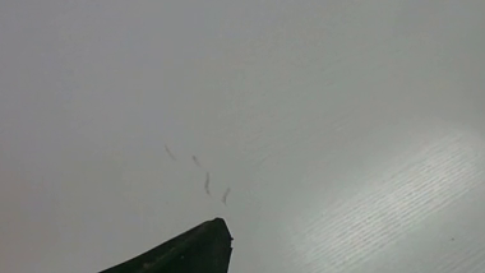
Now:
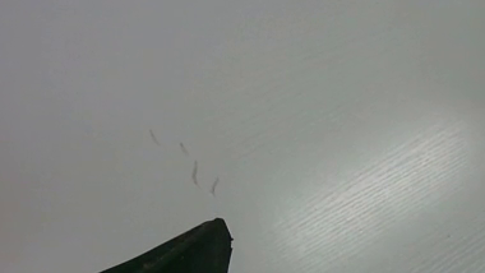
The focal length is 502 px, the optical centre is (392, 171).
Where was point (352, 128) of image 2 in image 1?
[356, 137]
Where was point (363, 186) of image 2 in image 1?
[367, 193]
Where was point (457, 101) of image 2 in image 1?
[458, 108]
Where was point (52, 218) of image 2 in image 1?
[76, 229]
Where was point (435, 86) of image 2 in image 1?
[436, 94]
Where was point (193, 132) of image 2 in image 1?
[205, 145]
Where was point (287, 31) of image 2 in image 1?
[292, 47]
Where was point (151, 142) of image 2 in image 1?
[166, 155]
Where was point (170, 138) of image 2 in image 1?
[183, 151]
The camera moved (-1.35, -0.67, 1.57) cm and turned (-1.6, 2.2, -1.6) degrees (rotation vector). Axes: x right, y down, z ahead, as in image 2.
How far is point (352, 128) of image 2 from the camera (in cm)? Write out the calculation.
In image 1: (356, 137)
Lens distortion: small
Without the rotation = (356, 137) rotated by (1.6, -2.2, 1.6) degrees = (338, 121)
Parallax in x = 338 - 352 = -14 px
Pixels from centre = 338 - 392 = -54 px
Depth = (focal length * move right - pixels from centre * move ahead) / parallax = (502 * (-1.35) - (-54) * 1.57) / (-14) = (-677.7 - (-84.78)) / (-14) = -592.92 / (-14) = 42.4 cm
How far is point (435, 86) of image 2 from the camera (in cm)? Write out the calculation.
In image 1: (436, 94)
Lens distortion: small
Without the rotation = (436, 94) rotated by (1.6, -2.2, 1.6) degrees = (419, 81)
Parallax in x = 419 - 435 = -16 px
Pixels from centre = 419 - 392 = 27 px
Depth = (focal length * move right - pixels from centre * move ahead) / parallax = (502 * (-1.35) - 27 * 1.57) / (-16) = (-677.7 - 42.39) / (-16) = -720.09 / (-16) = 45.0 cm
